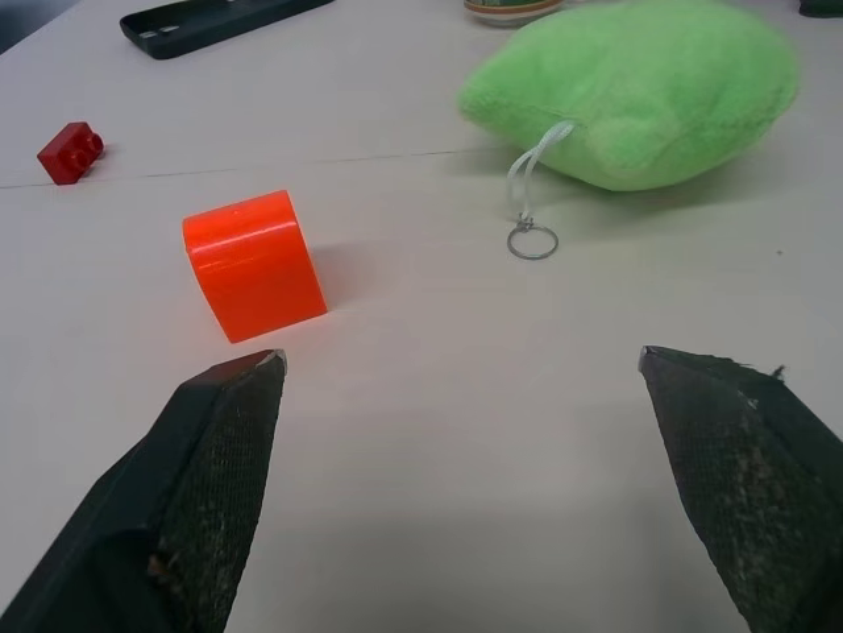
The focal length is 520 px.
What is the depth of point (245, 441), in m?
0.080
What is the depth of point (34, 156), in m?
0.294
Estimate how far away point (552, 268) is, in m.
0.177
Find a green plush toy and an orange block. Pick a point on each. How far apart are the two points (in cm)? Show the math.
Green plush toy: pixel (644, 92), depth ≈ 15.9 cm
Orange block: pixel (253, 264), depth ≈ 15.4 cm
Difference across the image ≈ 13.0 cm
Depth difference = 15.9 − 15.4 = 0.5 cm
Distance = √(difference across the image² + depth difference²) = √(13.0² + 0.5²) = 13.0 cm
